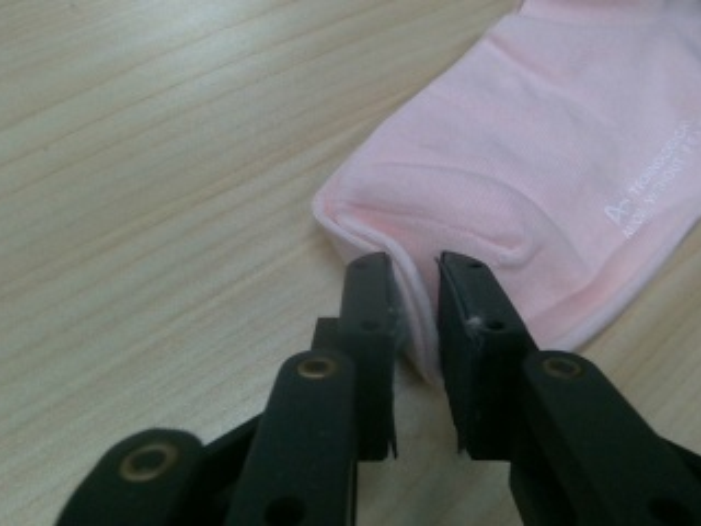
How much distance lies between the sock at (561, 141) and the spot at pixel (158, 417), point to point? -> Somewhere around 11.9 centimeters.
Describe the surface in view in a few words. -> Light wood-grain surface
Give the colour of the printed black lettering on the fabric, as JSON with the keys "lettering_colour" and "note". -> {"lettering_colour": "white", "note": "The lettering on the fabric is white, not black."}
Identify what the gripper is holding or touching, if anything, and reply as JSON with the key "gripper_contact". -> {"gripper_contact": "edge of a pink fabric item"}
distance camera the sock at (561, 141) -> I'd estimate 12.4 centimeters.
